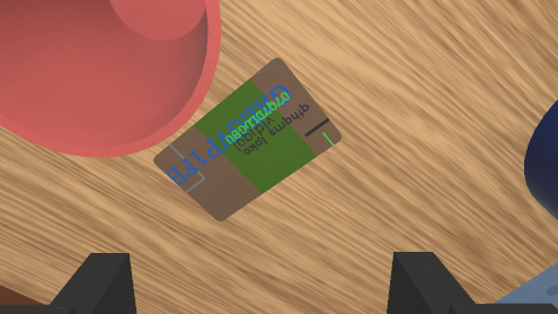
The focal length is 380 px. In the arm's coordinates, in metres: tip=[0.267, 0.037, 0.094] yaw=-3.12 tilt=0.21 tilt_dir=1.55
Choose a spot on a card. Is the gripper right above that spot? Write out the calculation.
Card: at (249, 142)
Where the gripper would land: (261, 146)
Gap right in the image ≈ -0.006 m
Gap up in the image ≈ 0.002 m
Image right, in the arm's axes = (cos(yaw), sin(yaw)) = (cos(-3.12), sin(-3.12)) = (-1.000, -0.022)
Image up, in the arm's axes = (-sin(yaw), cos(yaw)) = (0.022, -1.000)
Move = gap right × image right + gap up × image up = -0.006 × (-1.000, -0.022) + 0.002 × (0.022, -1.000) = (0.006, -0.002) m
Target = tip + move = (0.267, 0.037) + (0.006, -0.002) = (0.273, 0.035) m
Length of the move = √(0.006² + (-0.002)²) = 0.006 m
Lined up (within 0.02 m)? 0.006 < 0.02, so yes
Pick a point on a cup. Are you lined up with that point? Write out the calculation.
Cup: at (67, 14)
Where the gripper would land: (261, 146)
Gap right in the image ≈ -0.067 m
Gap up in the image ≈ 0.070 m
Image right, in the arm's axes = (cos(yaw), sin(yaw)) = (cos(-3.12), sin(-3.12)) = (-1.000, -0.022)
Image up, in the arm's axes = (-sin(yaw), cos(yaw)) = (0.022, -1.000)
Move = gap right × image right + gap up × image up = -0.067 × (-1.000, -0.022) + 0.070 × (0.022, -1.000) = (0.069, -0.069) m
Target = tip + move = (0.267, 0.037) + (0.069, -0.069) = (0.336, -0.032) m
Length of the move = √(0.069² + (-0.069)²) = 0.098 m
Lined up (within 0.02 m)? 0.098 ≥ 0.02, so no
